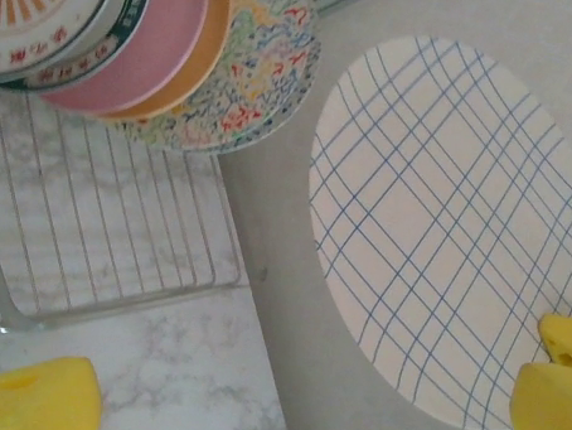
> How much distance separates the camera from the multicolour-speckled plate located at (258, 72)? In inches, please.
Somewhere near 19.8 in.
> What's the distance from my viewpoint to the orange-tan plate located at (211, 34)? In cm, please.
About 42.2 cm.
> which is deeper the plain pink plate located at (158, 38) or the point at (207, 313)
Probably the point at (207, 313).
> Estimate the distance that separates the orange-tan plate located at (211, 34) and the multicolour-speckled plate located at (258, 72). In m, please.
Straight line: 0.090 m.
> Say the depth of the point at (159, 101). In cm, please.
Approximately 42.9 cm.
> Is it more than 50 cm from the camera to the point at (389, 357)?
No.
